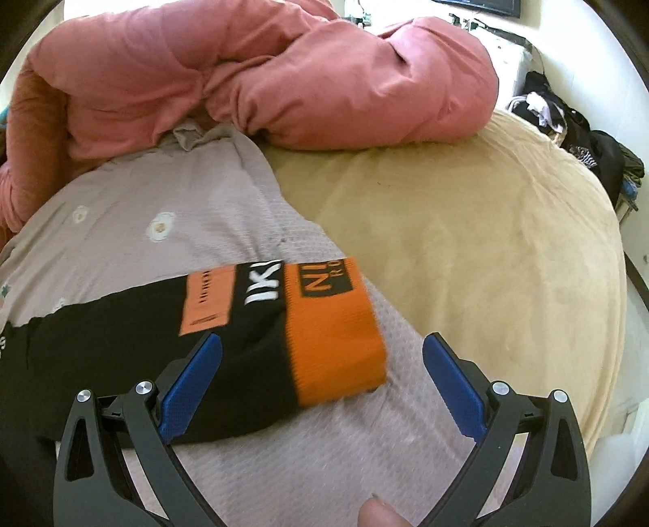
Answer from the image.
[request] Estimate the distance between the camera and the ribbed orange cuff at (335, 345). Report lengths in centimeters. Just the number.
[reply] 11.4
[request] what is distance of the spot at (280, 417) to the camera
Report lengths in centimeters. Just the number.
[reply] 10.5
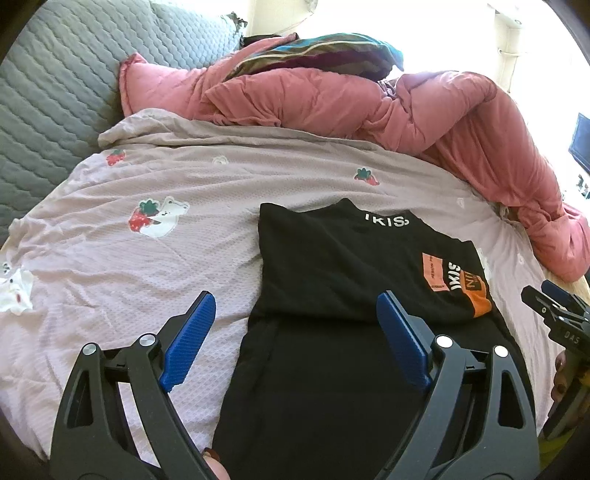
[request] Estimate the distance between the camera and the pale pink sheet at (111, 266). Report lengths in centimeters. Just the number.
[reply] 22.1
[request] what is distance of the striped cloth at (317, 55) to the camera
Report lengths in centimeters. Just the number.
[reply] 48.1
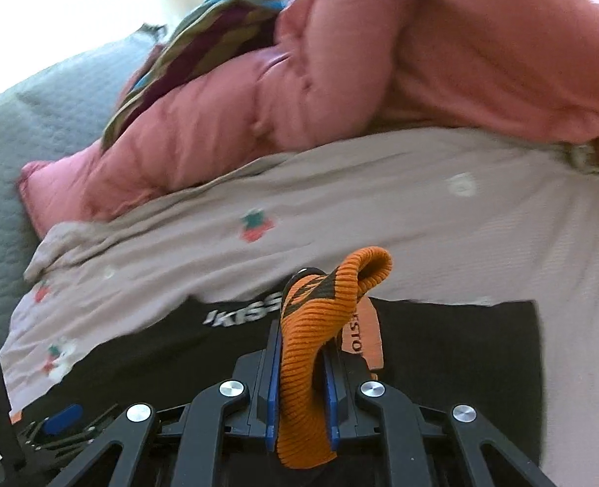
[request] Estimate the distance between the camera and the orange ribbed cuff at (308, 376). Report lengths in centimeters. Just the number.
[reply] 8.7
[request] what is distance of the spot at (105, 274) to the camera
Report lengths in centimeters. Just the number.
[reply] 48.7
